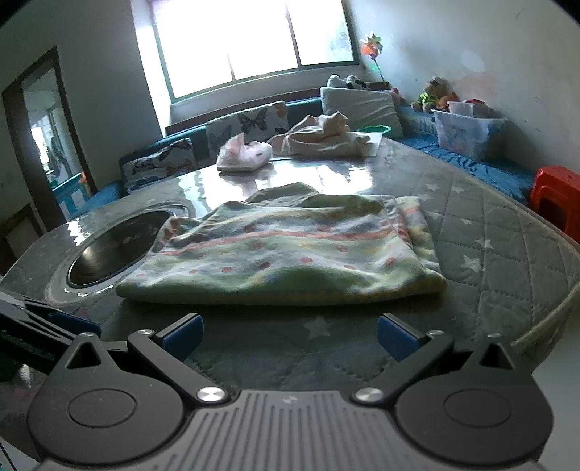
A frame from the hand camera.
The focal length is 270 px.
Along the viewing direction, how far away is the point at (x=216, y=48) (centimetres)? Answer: 214.2 centimetres
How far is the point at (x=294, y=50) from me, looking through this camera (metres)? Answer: 2.297 metres
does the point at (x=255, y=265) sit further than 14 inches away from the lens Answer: No
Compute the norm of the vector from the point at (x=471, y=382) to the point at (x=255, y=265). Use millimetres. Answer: 194 millimetres
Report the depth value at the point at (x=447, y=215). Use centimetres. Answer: 27.3 centimetres
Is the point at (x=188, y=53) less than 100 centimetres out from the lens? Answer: No
